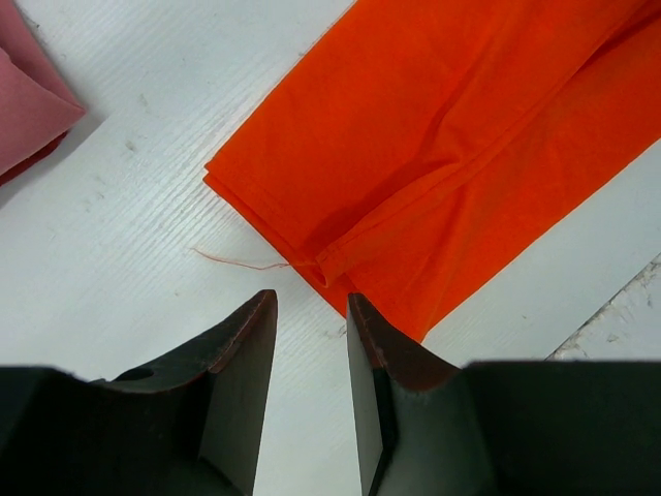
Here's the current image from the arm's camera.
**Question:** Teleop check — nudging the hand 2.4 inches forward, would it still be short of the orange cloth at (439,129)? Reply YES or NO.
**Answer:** YES

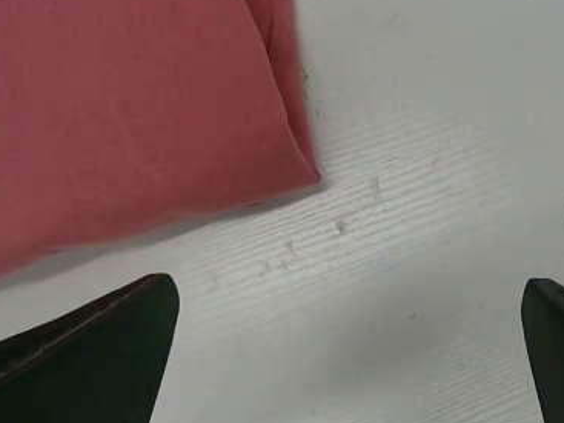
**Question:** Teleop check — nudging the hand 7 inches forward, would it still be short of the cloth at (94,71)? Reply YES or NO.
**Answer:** NO

